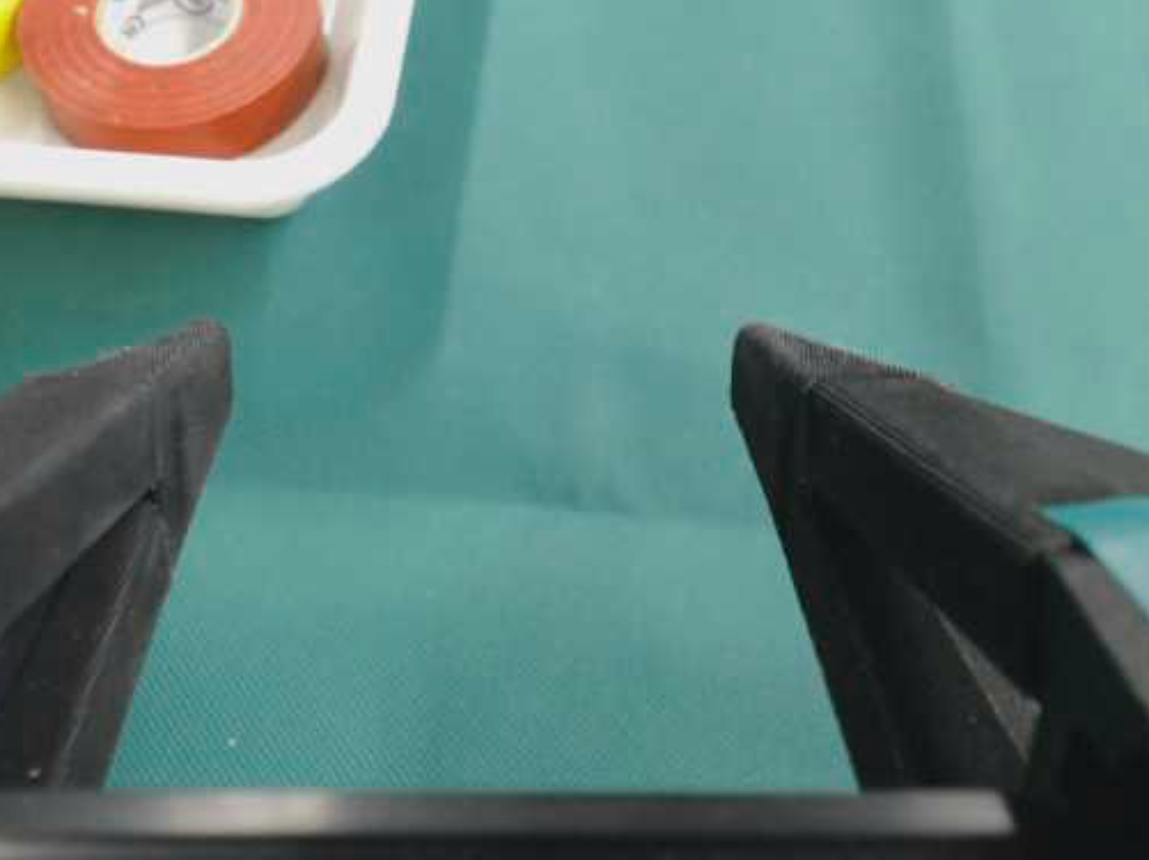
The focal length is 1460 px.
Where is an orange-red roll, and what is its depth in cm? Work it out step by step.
Pixel: (170, 33)
Opposite edges: (19, 30), (322, 30)
Span in pixels = 322 − 19 = 303 px
Physical span ≈ 7.5 cm
Distance = focal length × physical span ÷ span in pixels = 1460 × 7.5 ÷ 303 = 36.1 cm
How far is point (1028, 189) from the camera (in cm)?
34.6
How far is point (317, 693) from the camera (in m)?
0.284
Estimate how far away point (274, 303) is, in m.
0.334
